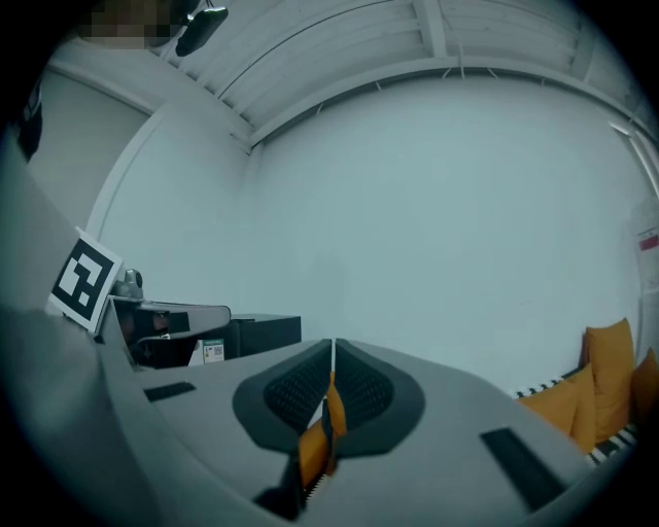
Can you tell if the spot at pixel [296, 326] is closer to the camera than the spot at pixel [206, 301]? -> Yes.
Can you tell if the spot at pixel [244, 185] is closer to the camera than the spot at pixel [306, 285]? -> No.
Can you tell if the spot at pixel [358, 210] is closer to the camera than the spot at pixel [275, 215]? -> Yes.
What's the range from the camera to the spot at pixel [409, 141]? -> 0.687 m.
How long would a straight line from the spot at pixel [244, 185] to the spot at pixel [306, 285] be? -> 1.182 m.
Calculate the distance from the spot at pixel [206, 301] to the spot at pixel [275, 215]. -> 0.780 m.
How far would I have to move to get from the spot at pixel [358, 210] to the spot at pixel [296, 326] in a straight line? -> 0.660 m.
